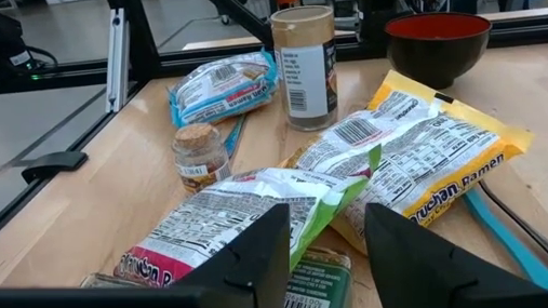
Pick the nearer of pixel (373, 255) and the green-and-red bag located at (238, 219).
Answer: pixel (373, 255)
Taking depth into account, what's the distance between the green-and-red bag located at (238, 219) and pixel (373, 255), in m?
Answer: 0.09m
What is the depth value of the green-labelled jar located at (312, 300), in m?
Answer: 0.15m
